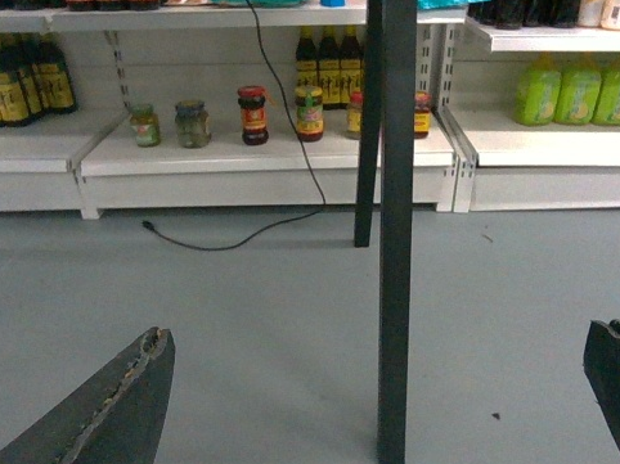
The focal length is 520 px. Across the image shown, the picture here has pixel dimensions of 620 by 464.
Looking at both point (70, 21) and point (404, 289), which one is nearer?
point (404, 289)

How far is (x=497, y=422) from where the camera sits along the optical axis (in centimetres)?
76.6

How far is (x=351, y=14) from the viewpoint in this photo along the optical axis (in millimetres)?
1089

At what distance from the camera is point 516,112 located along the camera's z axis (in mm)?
1374

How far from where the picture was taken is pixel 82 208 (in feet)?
4.297

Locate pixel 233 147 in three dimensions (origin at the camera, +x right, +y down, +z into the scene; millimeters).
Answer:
(-187, -210, 1274)

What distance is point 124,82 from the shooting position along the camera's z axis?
4.951 feet

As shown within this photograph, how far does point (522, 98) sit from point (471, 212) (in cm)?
33.8

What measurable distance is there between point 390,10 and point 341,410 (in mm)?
579

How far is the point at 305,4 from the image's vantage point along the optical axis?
1.162m

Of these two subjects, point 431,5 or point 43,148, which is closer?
point 431,5

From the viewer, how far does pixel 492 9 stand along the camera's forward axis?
47.77 inches

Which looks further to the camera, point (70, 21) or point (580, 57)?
point (580, 57)

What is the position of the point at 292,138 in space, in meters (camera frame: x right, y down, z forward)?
(-0.043, -0.240, 1.312)

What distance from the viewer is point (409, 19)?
1.726 ft

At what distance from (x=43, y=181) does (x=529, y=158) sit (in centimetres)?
116.9

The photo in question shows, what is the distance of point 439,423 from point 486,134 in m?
0.794

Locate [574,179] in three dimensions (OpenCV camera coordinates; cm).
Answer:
(65.1, -13.0, 123.3)

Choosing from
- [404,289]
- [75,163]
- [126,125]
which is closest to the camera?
[404,289]

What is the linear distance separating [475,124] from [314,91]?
1.507 feet

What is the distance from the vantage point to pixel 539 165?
1.201 metres

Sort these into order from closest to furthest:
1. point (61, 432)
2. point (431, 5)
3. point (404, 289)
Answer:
point (61, 432) < point (404, 289) < point (431, 5)

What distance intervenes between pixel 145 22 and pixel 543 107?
99.1 centimetres
